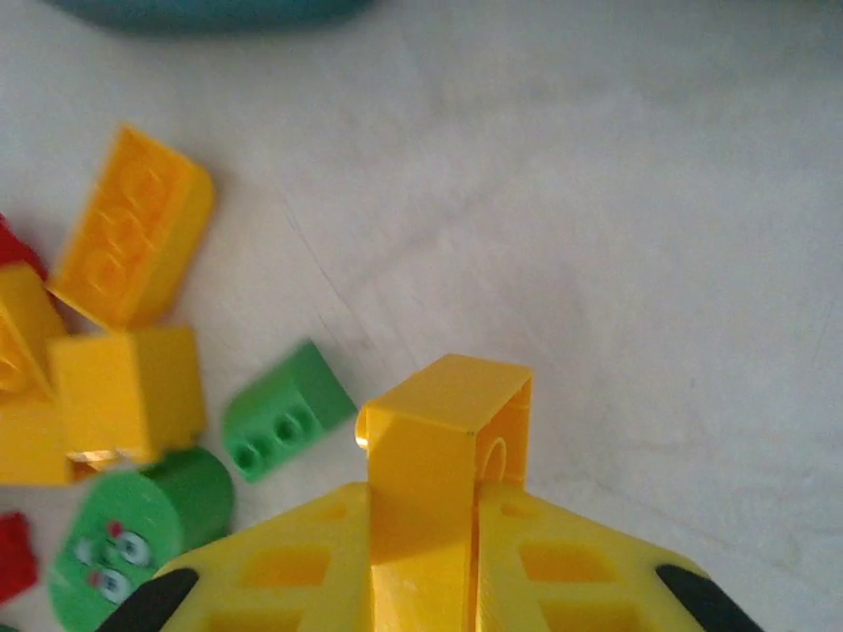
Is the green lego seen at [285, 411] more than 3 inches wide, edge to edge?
nope
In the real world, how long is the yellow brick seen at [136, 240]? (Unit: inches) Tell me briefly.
Measured along its longest side, the yellow brick seen at [136, 240] is about 2.5 inches.
